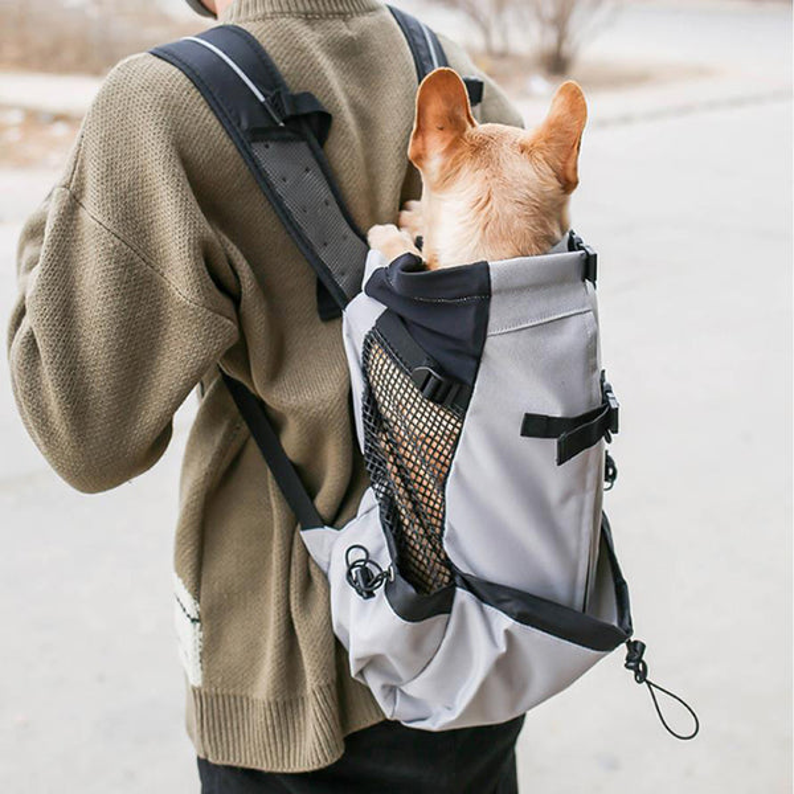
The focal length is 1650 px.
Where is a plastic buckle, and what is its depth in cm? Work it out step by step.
Pixel: (610, 406)
Edges: (604, 369), (610, 440)
Span in the image = √((610 − 604)² + (440 − 369)²) = 71 px
Physical span ≈ 5.8 cm
Depth = focal length × physical span / span in the image = 1650 × 5.8 / 71 = 134.8 cm
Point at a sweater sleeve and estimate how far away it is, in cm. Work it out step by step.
Pixel: (115, 298)
Edges: (95, 488), (139, 68)
Span in the image = √((139 − 95)² + (488 − 68)²) = 422 px
Physical span ≈ 34.1 cm
Depth = focal length × physical span / span in the image = 1650 × 34.1 / 422 = 133.3 cm
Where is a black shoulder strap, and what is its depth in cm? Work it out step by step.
Pixel: (287, 184)
Edges: (244, 29), (315, 526)
Span in the image = √((315 − 244)² + (526 − 29)²) = 502 px
Physical span ≈ 41.7 cm
Depth = focal length × physical span / span in the image = 1650 × 41.7 / 502 = 137.1 cm
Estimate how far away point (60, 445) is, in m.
1.359
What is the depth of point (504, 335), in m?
1.305
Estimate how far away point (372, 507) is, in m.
1.451
